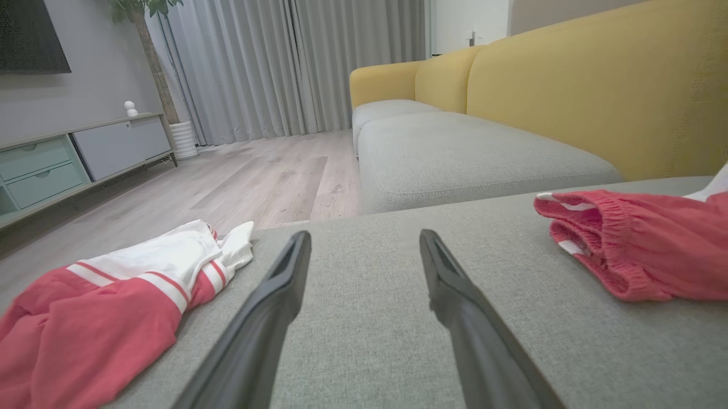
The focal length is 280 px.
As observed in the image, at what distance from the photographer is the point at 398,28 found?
3.130 m

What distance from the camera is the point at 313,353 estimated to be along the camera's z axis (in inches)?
7.62

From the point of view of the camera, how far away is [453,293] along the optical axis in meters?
0.075

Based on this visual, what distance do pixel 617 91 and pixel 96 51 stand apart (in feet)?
10.964

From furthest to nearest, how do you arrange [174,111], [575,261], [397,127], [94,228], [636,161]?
[174,111]
[94,228]
[397,127]
[636,161]
[575,261]

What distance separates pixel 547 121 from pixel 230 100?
348.9 centimetres

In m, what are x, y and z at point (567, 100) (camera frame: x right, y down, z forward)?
(0.584, -0.336, 0.778)

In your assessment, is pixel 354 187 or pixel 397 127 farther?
pixel 354 187

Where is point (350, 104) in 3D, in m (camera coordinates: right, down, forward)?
(-0.165, -1.401, 3.438)

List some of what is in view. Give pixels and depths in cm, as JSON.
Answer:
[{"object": "garment", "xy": [642, 255], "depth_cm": 18.6}]

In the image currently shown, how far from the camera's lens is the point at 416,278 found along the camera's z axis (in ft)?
0.822

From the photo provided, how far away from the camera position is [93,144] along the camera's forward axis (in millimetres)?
1716

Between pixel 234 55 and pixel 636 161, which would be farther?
pixel 234 55

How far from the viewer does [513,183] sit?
567mm

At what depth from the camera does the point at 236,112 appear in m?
3.402

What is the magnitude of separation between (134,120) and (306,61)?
1908mm

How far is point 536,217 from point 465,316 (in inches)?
12.41

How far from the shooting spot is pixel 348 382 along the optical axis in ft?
0.566
